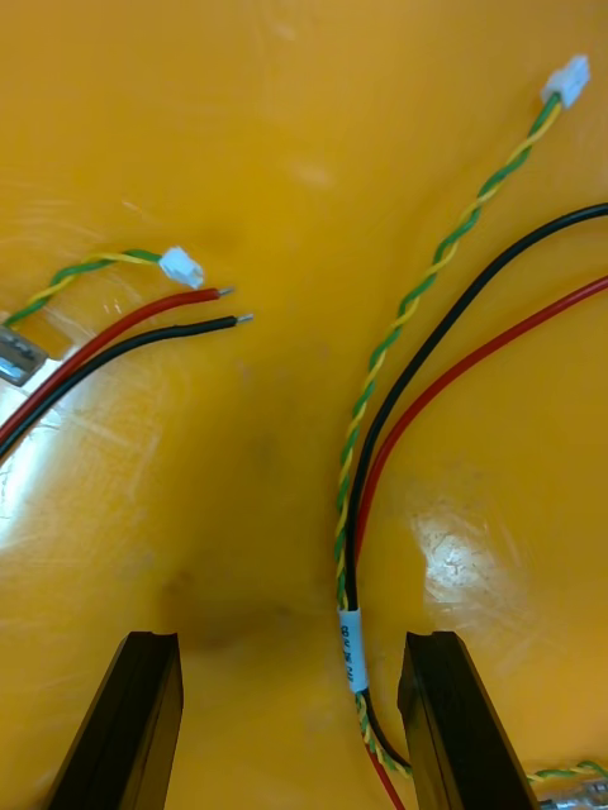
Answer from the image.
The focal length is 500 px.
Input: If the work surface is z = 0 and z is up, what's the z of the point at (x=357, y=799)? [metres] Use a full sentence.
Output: Measured up from the work surface, the point at (x=357, y=799) is at 0.000 metres.
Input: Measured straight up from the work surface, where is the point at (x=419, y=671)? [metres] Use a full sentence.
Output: The point at (x=419, y=671) is 0.017 metres above the work surface.
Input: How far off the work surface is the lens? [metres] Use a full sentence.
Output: The lens's height over the work surface is 0.083 metres.
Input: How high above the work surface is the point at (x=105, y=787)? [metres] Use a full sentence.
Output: Measured up from the work surface, the point at (x=105, y=787) is at 0.036 metres.
